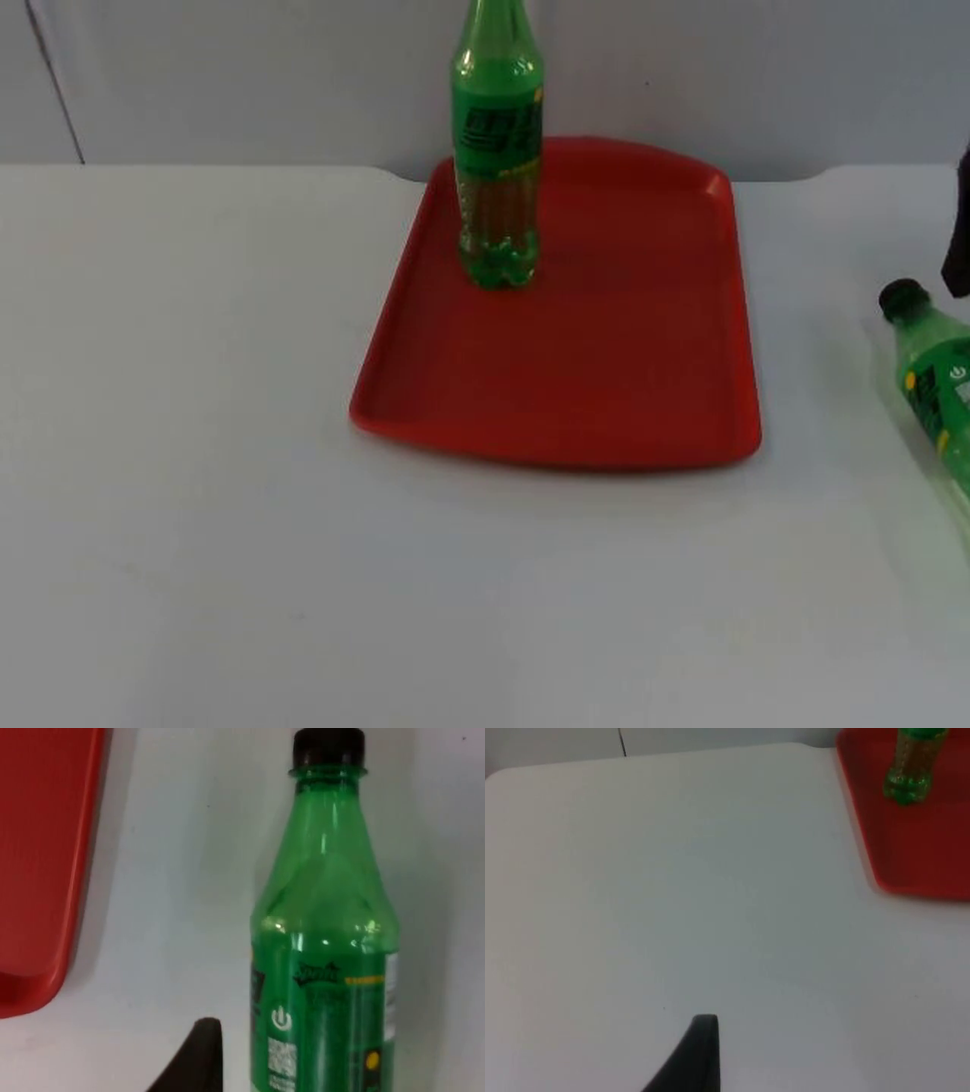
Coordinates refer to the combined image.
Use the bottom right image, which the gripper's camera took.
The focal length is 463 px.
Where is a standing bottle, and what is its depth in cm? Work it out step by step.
Position in the image: (911, 767)
Edges: (893, 758), (933, 769)
Size in pixels = √((933 - 893)² + (769 - 758)²) = 41 px
Physical size ≈ 5.1 cm
Depth = focal length × physical size / size in pixels = 463 × 5.1 / 41 = 57.6 cm
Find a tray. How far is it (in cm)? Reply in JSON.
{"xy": [917, 857], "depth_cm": 56.2}
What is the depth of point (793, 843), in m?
0.587
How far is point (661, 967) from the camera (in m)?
0.471
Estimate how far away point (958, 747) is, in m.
0.715
